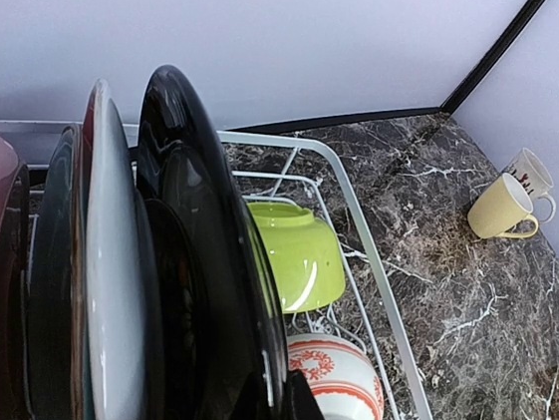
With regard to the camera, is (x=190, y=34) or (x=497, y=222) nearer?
(x=190, y=34)

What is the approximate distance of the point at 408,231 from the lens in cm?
45.2

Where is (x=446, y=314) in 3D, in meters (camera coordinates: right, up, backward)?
(0.217, -0.136, -0.394)

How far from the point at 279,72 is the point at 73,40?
252 millimetres

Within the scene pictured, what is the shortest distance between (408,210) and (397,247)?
8.2cm

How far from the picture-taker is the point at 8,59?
0.193 metres

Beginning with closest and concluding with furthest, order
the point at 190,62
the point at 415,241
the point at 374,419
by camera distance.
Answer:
the point at 374,419 → the point at 190,62 → the point at 415,241

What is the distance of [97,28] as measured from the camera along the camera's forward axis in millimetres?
225

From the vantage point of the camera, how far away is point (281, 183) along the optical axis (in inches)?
16.01

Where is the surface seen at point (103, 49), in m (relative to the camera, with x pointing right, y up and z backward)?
(-0.152, 0.138, -0.245)

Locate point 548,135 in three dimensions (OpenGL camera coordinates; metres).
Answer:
(0.689, 0.185, -0.672)

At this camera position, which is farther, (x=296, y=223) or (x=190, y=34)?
(x=190, y=34)

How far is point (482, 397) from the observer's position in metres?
0.339

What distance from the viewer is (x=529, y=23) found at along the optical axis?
0.616m

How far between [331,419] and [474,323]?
348 mm

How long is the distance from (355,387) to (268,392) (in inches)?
5.50

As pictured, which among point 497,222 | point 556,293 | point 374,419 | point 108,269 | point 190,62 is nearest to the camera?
point 108,269

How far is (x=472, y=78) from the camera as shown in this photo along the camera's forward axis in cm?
77.2

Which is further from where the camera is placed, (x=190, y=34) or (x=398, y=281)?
(x=398, y=281)

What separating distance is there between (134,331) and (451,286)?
46.0cm

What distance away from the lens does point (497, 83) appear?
0.744 metres

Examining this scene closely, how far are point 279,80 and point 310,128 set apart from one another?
10.3cm

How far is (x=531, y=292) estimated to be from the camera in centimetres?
51.4
